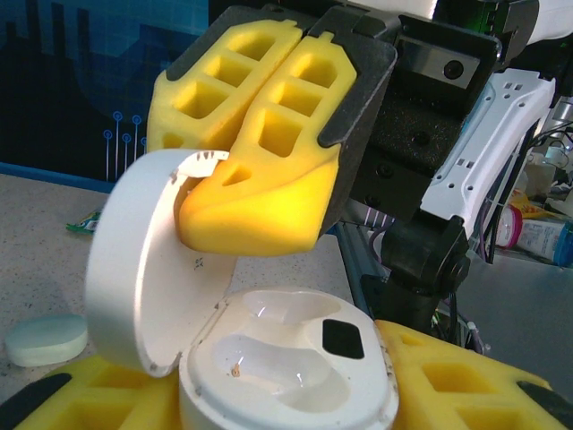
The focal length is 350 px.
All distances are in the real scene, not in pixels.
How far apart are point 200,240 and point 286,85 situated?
0.04 metres

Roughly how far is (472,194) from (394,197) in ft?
0.88

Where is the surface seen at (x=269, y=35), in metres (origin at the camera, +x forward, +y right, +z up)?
(0.096, -0.005, 0.049)

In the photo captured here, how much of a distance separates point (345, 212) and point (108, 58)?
0.53 metres

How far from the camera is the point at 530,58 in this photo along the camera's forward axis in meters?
0.38

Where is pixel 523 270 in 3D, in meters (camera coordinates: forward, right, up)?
(0.672, 0.461, -0.108)

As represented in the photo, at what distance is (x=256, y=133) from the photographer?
79 mm

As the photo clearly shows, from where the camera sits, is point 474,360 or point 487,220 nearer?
point 474,360

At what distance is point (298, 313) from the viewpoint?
81mm

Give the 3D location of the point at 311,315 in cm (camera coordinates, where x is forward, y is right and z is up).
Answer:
(8.1, 0.6, -2.3)

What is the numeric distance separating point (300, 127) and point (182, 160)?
0.098 ft

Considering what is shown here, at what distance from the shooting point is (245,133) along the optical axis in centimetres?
7.8

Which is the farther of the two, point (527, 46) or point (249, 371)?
point (527, 46)

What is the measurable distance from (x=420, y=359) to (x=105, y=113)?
72.8cm

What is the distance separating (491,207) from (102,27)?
772mm

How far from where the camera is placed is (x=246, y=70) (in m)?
0.09

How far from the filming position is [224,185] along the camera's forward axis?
2.76 inches

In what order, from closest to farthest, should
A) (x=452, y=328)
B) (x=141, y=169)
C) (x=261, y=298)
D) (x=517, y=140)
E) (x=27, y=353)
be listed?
(x=141, y=169), (x=261, y=298), (x=27, y=353), (x=517, y=140), (x=452, y=328)

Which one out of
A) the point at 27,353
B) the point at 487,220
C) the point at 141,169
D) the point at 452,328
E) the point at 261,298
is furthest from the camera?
the point at 487,220

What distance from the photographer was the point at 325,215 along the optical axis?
9.2 centimetres

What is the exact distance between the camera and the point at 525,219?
2.473 ft

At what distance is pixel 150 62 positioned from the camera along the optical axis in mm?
621

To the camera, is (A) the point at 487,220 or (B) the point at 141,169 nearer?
(B) the point at 141,169
